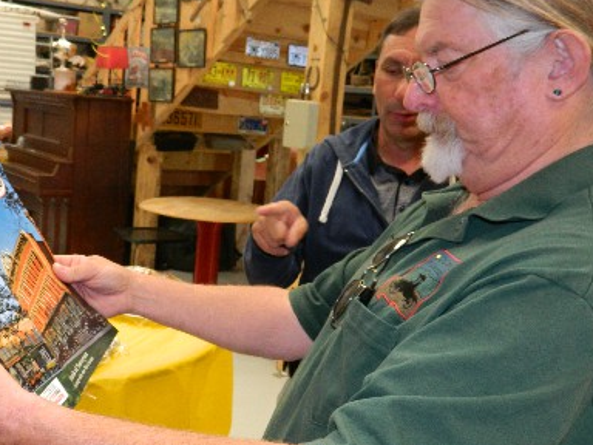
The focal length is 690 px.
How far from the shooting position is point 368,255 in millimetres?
1311

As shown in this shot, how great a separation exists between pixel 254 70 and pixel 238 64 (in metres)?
0.17

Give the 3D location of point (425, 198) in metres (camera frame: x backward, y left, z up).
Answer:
(-1.22, -0.22, 0.04)

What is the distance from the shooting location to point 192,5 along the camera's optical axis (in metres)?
5.17

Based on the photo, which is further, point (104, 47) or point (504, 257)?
point (104, 47)

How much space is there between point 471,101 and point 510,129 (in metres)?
0.07

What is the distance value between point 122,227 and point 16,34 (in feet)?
18.5

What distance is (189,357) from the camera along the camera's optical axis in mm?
2358

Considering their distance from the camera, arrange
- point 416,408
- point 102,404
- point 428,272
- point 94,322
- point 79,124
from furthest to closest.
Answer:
point 79,124 → point 102,404 → point 94,322 → point 428,272 → point 416,408

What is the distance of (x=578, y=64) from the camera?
3.08 feet

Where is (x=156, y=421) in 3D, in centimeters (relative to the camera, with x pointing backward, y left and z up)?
(-227, 47, -67)

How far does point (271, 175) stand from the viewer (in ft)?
24.5

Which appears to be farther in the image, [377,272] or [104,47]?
[104,47]

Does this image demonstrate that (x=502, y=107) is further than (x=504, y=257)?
Yes

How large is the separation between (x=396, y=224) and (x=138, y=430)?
680 mm

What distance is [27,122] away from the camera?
5.76 m

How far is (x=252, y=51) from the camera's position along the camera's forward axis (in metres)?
5.45

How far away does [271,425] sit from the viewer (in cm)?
116

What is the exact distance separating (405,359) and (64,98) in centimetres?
502

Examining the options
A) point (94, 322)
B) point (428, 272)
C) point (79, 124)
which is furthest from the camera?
point (79, 124)

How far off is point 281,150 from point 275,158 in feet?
0.36

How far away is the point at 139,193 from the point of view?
5.98 metres

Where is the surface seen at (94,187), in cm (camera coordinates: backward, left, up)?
(-545, 163, 28)
